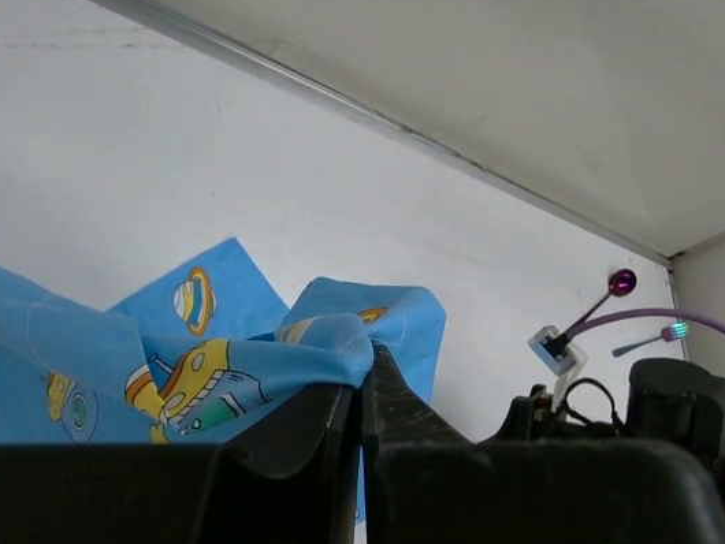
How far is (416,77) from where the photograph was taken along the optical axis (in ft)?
2.061

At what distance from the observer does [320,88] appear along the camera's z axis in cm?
63.5

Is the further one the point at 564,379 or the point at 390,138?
the point at 390,138

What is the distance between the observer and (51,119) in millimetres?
456

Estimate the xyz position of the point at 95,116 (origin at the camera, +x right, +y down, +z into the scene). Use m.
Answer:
(-0.232, -0.135, 0.477)

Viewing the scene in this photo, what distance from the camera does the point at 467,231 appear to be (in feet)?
2.234

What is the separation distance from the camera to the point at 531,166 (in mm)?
761

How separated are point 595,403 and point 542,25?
0.472 meters

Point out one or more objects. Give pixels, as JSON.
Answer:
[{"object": "cloth", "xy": [215, 371]}]

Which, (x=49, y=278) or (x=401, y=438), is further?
(x=49, y=278)

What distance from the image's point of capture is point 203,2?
21.80 inches

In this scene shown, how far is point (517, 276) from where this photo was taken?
70.3 cm

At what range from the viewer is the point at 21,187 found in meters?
0.424

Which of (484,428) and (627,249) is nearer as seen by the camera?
(484,428)

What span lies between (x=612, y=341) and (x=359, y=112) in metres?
0.486

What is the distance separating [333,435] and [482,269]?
1.990ft

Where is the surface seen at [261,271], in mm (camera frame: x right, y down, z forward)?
(-94, 0, 507)

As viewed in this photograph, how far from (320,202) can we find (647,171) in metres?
0.503
